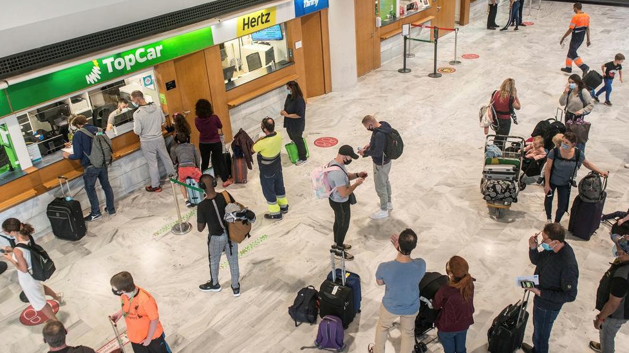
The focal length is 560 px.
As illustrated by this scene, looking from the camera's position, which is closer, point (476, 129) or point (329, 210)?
point (329, 210)

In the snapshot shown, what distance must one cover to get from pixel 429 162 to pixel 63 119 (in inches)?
255

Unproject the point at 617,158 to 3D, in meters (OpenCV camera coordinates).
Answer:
(5.56, -0.33, 10.30)

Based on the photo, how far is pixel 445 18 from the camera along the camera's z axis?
18410 mm

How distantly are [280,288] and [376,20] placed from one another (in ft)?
32.4

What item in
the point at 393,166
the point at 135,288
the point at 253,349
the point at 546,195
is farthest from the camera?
the point at 393,166

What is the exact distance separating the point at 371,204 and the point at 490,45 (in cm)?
1022

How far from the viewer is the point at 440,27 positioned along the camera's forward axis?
1684 cm

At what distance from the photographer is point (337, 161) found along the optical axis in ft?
23.8

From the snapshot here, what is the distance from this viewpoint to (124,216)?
9558mm

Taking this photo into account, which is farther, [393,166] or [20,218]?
[393,166]

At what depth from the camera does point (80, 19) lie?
7906 mm

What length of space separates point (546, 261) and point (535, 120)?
23.7ft

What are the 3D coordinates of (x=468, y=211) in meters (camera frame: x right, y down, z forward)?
(2.47, 0.57, 9.01)

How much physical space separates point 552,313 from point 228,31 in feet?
25.4

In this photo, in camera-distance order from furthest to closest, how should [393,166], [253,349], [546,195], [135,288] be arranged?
[393,166] > [546,195] > [253,349] > [135,288]

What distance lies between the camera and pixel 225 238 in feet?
22.5

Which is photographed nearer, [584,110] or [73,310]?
[73,310]

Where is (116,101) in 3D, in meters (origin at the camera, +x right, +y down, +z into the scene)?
(-3.47, -1.31, 9.87)

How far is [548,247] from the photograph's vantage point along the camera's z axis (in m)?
5.34

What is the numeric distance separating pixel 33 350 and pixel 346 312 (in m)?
3.86

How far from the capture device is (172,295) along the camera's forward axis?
7.60 meters

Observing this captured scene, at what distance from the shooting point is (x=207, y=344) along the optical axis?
22.2ft
